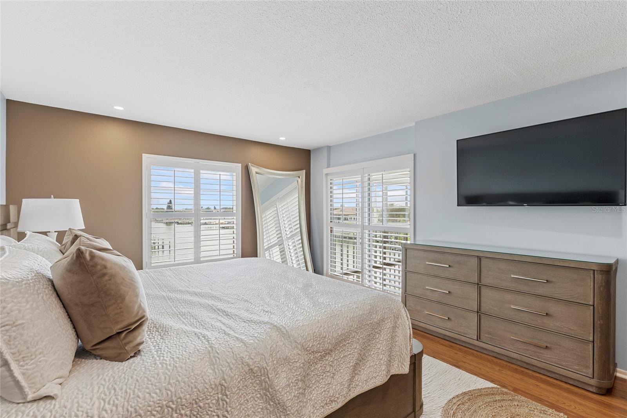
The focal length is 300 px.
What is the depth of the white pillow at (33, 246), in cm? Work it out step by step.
Opposite edges: (10, 245), (62, 255)
Real size ≈ 27.3 cm
Size in the image = √((62 - 10)² + (255 - 245)²) = 53 px
Distance from the camera = focal length · real size / size in the image = 300 · 27.3 / 53 = 154.5 cm
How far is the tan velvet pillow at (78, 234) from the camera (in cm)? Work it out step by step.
Opposite edges: (59, 248), (109, 243)
Real size ≈ 28.2 cm
Size in the image = √((109 - 59)² + (248 - 243)²) = 50 px
Distance from the camera = focal length · real size / size in the image = 300 · 28.2 / 50 = 169.2 cm
